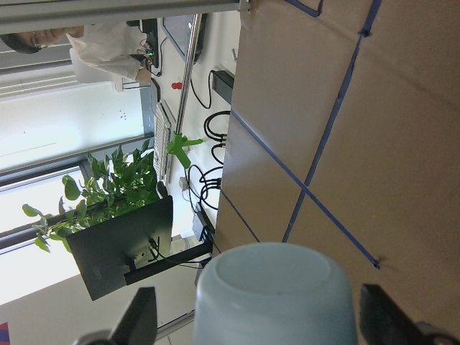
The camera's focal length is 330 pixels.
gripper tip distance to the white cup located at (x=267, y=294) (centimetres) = 4.1
